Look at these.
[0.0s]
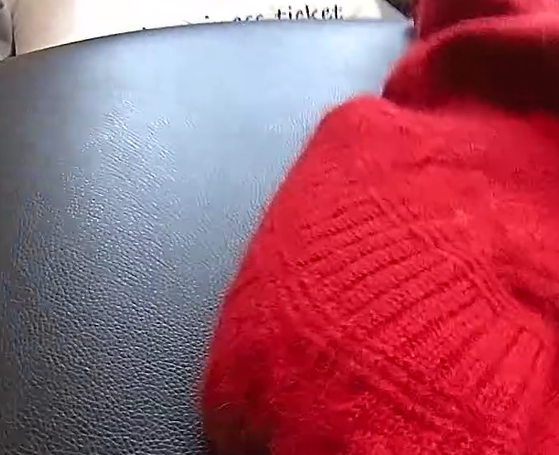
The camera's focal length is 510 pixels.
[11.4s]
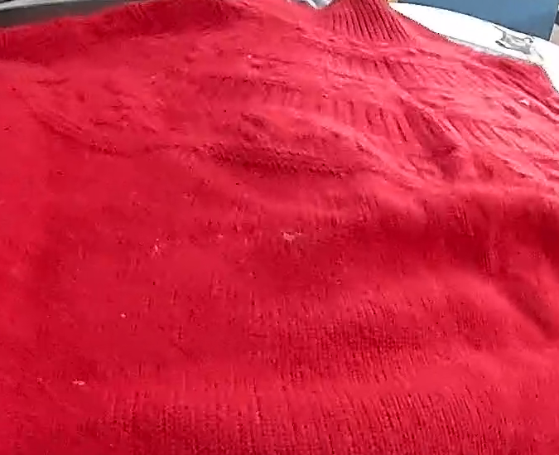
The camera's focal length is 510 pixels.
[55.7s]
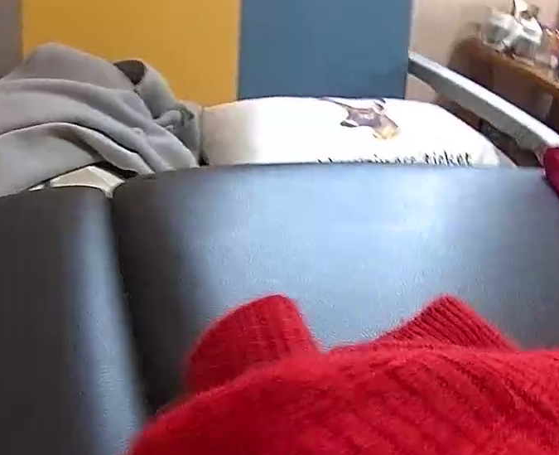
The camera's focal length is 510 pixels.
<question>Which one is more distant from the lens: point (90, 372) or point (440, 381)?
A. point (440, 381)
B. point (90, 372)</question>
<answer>B</answer>
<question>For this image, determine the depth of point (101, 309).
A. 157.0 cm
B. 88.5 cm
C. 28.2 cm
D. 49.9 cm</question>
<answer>C</answer>
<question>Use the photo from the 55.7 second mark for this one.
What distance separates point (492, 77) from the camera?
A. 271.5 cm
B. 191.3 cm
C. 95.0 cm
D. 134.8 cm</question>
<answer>D</answer>
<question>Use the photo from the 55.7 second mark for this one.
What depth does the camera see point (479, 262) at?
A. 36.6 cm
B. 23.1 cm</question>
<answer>A</answer>
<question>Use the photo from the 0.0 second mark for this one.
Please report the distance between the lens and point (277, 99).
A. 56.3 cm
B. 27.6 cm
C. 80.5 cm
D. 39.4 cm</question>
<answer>B</answer>
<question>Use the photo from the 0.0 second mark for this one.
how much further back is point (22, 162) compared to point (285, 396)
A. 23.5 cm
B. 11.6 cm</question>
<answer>B</answer>
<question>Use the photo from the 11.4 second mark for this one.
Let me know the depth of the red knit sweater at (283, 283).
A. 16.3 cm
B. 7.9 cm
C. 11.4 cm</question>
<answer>A</answer>
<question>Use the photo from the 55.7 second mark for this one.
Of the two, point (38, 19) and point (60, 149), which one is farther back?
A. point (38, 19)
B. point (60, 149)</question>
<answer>A</answer>
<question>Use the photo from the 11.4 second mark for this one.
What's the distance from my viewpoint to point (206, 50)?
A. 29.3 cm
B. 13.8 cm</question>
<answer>A</answer>
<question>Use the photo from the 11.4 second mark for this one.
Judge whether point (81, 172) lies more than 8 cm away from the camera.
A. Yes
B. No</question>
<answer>A</answer>
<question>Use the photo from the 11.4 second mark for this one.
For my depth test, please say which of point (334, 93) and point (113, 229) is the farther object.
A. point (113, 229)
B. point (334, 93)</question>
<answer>B</answer>
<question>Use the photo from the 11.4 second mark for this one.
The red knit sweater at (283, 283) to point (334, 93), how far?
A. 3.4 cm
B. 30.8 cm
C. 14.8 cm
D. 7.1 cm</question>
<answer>C</answer>
